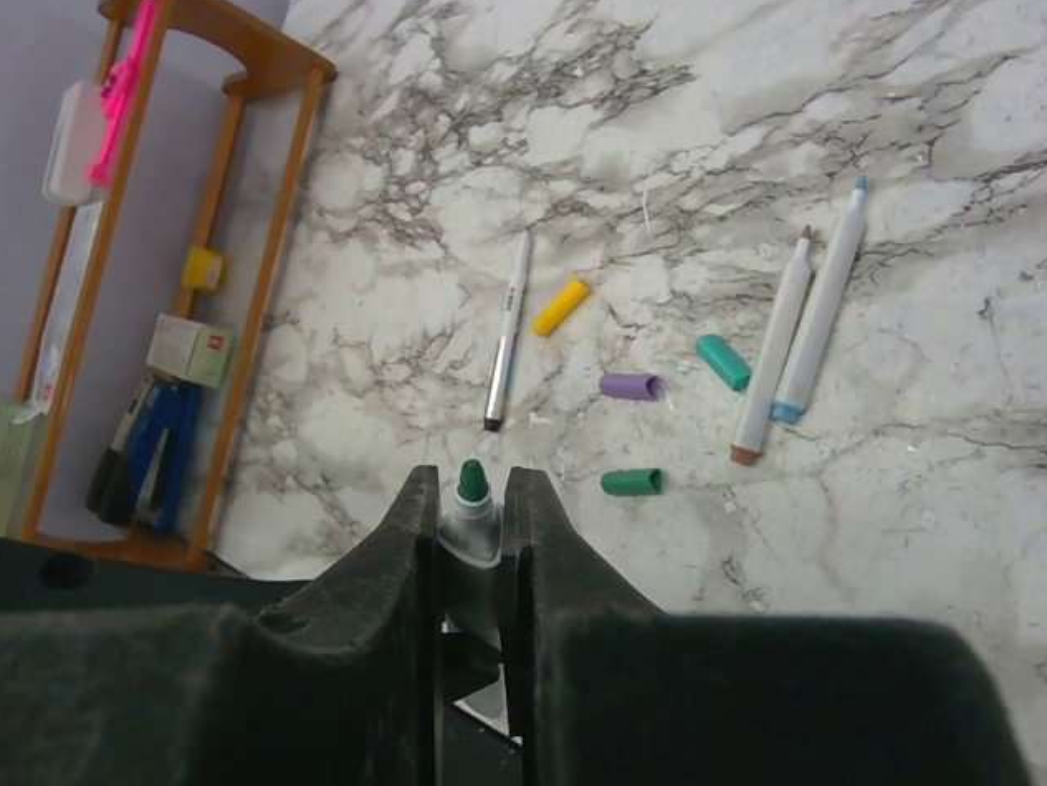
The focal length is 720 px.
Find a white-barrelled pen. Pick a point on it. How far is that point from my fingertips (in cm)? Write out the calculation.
Where the fingertips would meet: pixel (483, 482), depth ≈ 14.9 cm
White-barrelled pen: pixel (746, 445), depth ≈ 32.1 cm
Ahead = object depth - fingertip depth = 32.1 - 14.9 = 17.2 cm
Right of the fingertips ≈ 11.0 cm
Down from the fingertips ≈ 0.5 cm
Straight-line distance = √(ahead² + right² + down²) = √(17.2² + 11.0² + 0.5²) = 20.4 cm
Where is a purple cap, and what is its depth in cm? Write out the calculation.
Position in the image: (631, 388)
Opposite edges: (599, 387), (660, 387)
Size in pixels = 660 - 599 = 61 px
True size ≈ 3.2 cm
Distance = focal length · true size / size in pixels = 720 · 3.2 / 61 = 37.8 cm
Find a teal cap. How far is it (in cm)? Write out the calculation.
Position in the image: (718, 354)
Opposite edges: (701, 338), (746, 383)
Size in pixels = √((746 - 701)² + (383 - 338)²) = 64 px
True size ≈ 3.1 cm
Distance = focal length · true size / size in pixels = 720 · 3.1 / 64 = 34.9 cm
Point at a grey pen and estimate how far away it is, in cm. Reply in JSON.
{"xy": [493, 414], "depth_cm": 43.5}
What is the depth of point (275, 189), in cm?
69.9
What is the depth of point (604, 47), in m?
0.442
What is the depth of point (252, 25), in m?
0.606
